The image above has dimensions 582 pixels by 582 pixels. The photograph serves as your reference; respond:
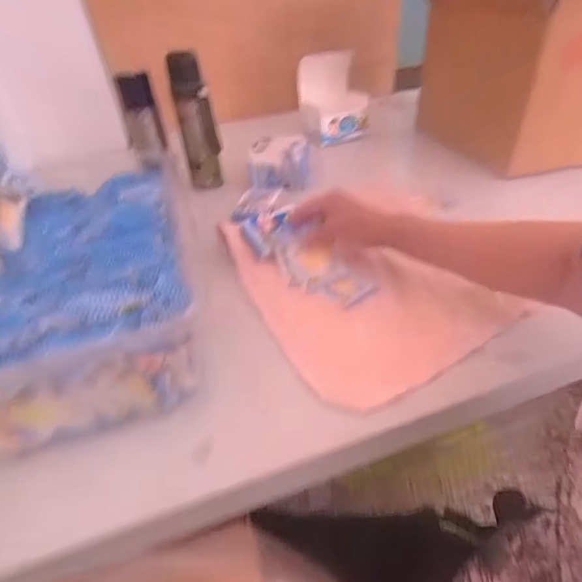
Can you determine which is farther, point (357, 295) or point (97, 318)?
point (357, 295)

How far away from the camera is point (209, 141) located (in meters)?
0.75

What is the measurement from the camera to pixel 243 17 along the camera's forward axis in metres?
1.01

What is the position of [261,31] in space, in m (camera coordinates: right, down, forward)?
(-0.081, -0.724, 1.072)

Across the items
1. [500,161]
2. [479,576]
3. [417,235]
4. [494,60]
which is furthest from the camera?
[500,161]

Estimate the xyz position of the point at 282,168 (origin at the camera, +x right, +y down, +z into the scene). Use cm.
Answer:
(-1.7, -24.0, 74.8)

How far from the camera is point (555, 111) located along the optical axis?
700 mm

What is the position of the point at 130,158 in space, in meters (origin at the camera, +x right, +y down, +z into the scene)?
(-0.442, -0.366, 1.059)

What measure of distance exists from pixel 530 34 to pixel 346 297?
57.2 centimetres

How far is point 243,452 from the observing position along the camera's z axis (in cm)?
33.9

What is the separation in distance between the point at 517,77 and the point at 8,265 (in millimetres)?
865

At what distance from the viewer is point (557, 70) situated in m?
0.65

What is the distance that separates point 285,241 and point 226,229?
95 millimetres

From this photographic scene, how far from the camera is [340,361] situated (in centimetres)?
41.9

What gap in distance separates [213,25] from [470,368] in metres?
1.11

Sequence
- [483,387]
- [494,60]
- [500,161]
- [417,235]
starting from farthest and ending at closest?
1. [500,161]
2. [494,60]
3. [417,235]
4. [483,387]

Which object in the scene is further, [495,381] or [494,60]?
[494,60]

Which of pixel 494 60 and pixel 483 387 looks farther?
pixel 494 60

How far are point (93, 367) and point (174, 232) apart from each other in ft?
0.69

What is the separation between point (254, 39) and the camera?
3.580 feet

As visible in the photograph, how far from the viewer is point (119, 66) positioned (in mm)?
1187

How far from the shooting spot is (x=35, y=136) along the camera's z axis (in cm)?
94.3

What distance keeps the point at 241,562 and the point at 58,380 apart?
7.75 inches
